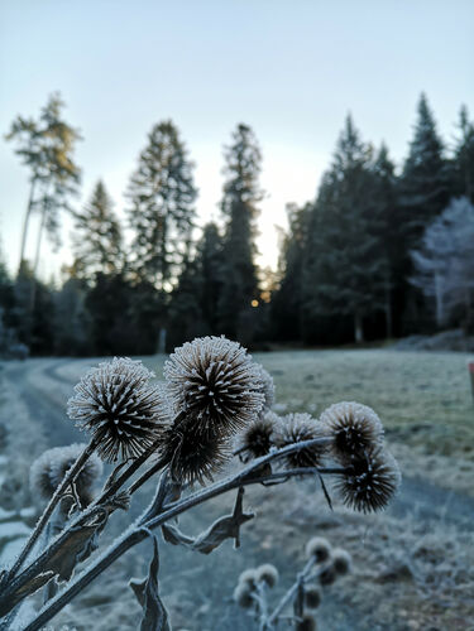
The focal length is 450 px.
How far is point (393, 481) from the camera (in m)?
0.187
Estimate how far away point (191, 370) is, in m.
0.161
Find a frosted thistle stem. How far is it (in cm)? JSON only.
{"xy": [52, 505], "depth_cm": 14.7}
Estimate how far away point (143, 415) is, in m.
0.156
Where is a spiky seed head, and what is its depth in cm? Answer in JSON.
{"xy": [215, 384], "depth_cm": 15.8}
